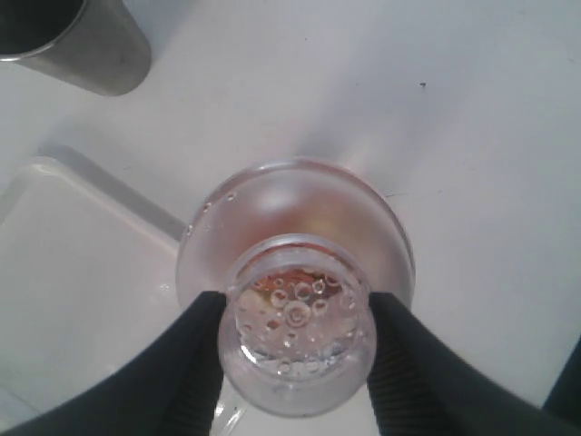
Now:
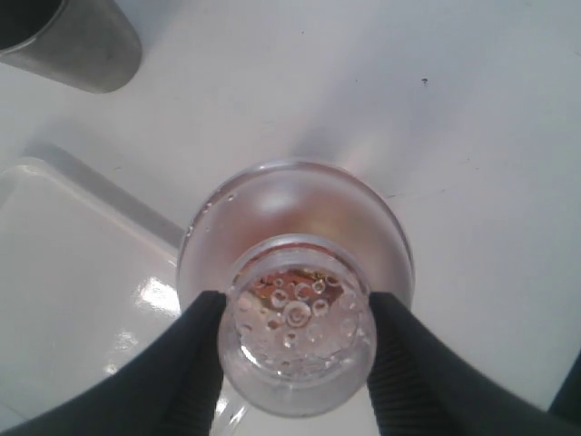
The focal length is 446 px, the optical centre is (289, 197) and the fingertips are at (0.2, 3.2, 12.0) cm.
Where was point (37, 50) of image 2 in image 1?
[55, 54]
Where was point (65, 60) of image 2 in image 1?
[81, 64]
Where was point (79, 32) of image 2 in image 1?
[94, 37]
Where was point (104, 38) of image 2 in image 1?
[117, 42]
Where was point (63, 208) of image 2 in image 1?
[74, 206]
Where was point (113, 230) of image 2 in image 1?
[123, 227]
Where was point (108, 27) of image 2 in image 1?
[121, 32]
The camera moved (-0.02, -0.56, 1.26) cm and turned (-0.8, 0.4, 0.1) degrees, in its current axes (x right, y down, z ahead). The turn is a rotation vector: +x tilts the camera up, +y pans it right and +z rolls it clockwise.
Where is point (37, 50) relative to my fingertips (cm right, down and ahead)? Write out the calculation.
Match in image 1: (55, 54)
Lens distortion: small
Without the rotation = (55, 54) rotated by (0.8, -0.4, -0.1) degrees = (50, 47)
Shift in x = 50 - 37 = 13 px
Pixels from centre = 50 - 289 = -239 px
Depth = (focal length × move right - pixels from centre × move ahead) / shift = (446 × (-0.02) - (-239) × 1.26) / 13 = (-8.92 - (-301.14)) / 13 = 292.22 / 13 = 22.5 cm
Right of the camera ≈ -12.5 cm
Down from the camera ≈ -7.3 cm
From the fingertips = (right, down, depth) - fingertips = (-12.5, -7.3, 22.5) - (0.2, 3.2, 12.0) = (-12.7, -10.5, 10.5) cm
Would the fingertips close on that exact spot? no
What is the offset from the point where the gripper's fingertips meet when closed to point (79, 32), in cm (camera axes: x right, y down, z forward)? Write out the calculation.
Match in image 1: (94, 37)
Lens distortion: small
Without the rotation = (94, 37) rotated by (0.8, -0.4, -0.1) degrees = (89, 30)
Shift in x = 89 - 79 = 10 px
Pixels from centre = 89 - 289 = -200 px
Depth = (focal length × move right - pixels from centre × move ahead) / shift = (446 × (-0.02) - (-200) × 1.26) / 10 = (-8.92 - (-252)) / 10 = 243.08 / 10 = 24.3 cm
Right of the camera ≈ -11.3 cm
Down from the camera ≈ -8.9 cm
From the fingertips = (right, down, depth) - fingertips = (-11.3, -8.9, 24.3) - (0.2, 3.2, 12.0) = (-11.5, -12.1, 12.3) cm
Would the fingertips close on that exact spot? no
